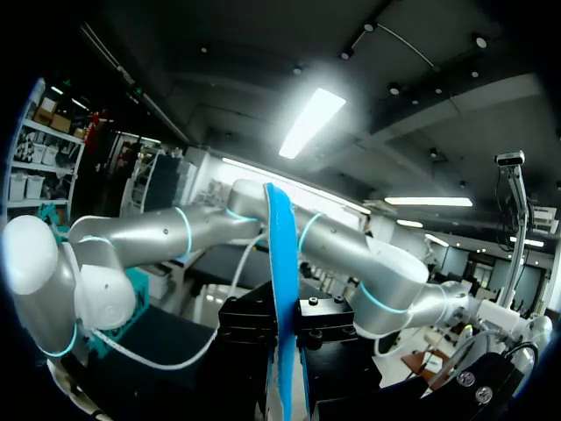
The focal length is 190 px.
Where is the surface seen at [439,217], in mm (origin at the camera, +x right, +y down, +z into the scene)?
(5122, 18, 4759)

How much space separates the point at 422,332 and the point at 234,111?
21.445ft

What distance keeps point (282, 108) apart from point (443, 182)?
394.4 cm

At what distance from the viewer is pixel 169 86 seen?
8.257 feet

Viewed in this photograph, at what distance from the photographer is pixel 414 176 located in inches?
154.39

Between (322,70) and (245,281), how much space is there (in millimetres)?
2805

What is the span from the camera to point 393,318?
28.2 cm

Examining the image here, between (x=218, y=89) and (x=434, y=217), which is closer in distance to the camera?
(x=218, y=89)

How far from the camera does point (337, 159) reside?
14.341 feet

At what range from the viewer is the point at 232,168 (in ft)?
21.133

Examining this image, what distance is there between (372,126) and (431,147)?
143.9cm

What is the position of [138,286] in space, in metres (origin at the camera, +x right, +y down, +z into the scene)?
(-0.544, 0.251, 0.473)

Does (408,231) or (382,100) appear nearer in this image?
(382,100)

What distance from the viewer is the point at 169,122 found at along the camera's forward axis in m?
3.912

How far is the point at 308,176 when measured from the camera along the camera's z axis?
632.7 cm

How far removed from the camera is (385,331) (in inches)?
11.41

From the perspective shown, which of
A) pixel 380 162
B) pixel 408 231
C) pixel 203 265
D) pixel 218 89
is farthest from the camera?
pixel 408 231

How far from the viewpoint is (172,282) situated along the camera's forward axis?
1.239m

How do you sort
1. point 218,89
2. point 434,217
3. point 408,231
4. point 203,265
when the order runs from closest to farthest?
point 203,265 < point 218,89 < point 434,217 < point 408,231

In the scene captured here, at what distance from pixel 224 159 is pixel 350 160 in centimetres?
442.8

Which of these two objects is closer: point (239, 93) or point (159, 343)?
point (159, 343)

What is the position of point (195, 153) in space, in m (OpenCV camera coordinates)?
(-3.523, -2.445, 6.105)

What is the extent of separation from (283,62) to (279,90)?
502 millimetres
